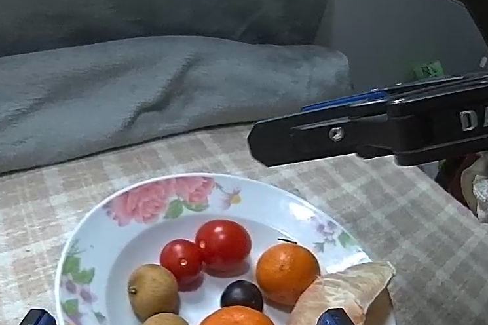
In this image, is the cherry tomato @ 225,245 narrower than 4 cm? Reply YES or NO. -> YES.
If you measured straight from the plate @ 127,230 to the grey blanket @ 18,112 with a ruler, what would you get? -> 13.2 cm.
